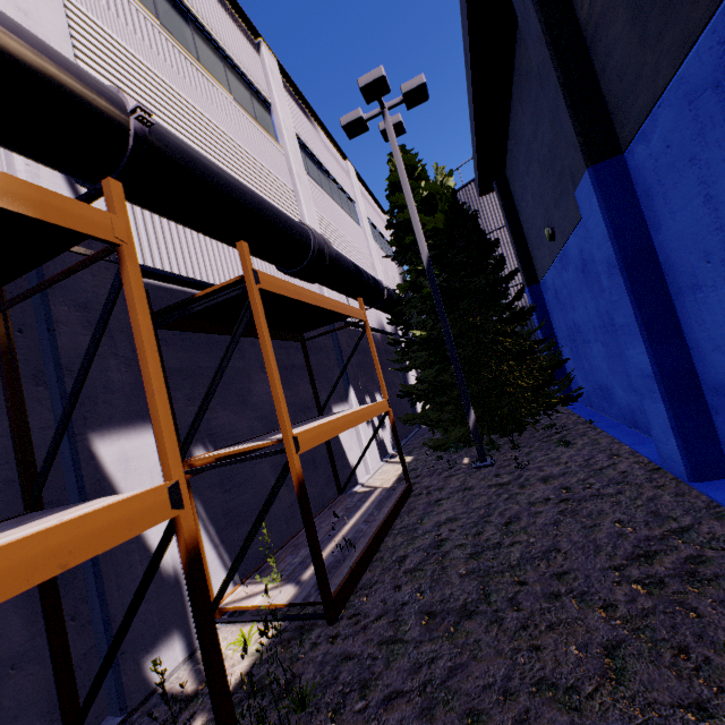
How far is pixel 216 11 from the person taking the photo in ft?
33.5

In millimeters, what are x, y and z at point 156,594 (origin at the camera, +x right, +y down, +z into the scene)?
(-2368, 2669, 4176)

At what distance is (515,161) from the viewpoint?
12.9 meters

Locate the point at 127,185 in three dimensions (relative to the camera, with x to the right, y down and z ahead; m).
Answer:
(-2.66, -2.01, 4.11)

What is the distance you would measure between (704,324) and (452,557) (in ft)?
15.1

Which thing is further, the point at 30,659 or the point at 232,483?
the point at 232,483

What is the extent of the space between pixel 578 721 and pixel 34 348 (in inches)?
229

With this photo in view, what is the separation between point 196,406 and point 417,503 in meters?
4.81

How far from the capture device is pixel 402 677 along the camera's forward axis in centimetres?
323

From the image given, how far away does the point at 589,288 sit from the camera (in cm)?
894

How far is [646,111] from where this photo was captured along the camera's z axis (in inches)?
185

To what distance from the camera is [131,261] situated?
3002 millimetres

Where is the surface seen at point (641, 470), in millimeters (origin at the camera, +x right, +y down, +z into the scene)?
(4887, 1893, 6344)

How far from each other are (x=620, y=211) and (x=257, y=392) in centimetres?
695

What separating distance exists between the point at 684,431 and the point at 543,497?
7.54 ft

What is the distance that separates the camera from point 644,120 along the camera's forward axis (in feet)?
15.8

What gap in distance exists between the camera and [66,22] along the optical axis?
16.9 feet

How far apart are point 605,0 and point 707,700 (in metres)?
7.62

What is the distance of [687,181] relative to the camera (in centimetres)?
432

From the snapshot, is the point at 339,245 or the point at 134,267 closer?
the point at 134,267

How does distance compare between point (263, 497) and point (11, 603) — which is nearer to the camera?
point (11, 603)

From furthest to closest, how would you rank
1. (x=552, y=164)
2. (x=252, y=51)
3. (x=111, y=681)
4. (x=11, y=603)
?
1. (x=252, y=51)
2. (x=552, y=164)
3. (x=111, y=681)
4. (x=11, y=603)

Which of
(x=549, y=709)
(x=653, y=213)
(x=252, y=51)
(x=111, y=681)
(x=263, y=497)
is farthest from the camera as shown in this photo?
(x=252, y=51)
